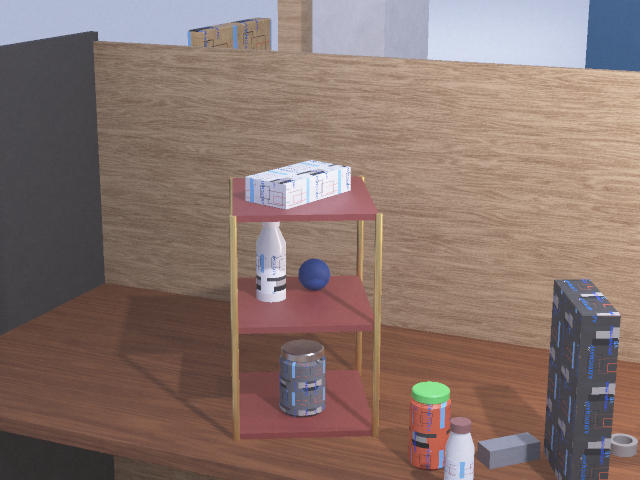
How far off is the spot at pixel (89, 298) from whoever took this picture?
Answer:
8.6 feet
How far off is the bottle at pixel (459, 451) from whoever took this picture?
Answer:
5.5 feet
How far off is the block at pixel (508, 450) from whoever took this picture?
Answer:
6.0 feet
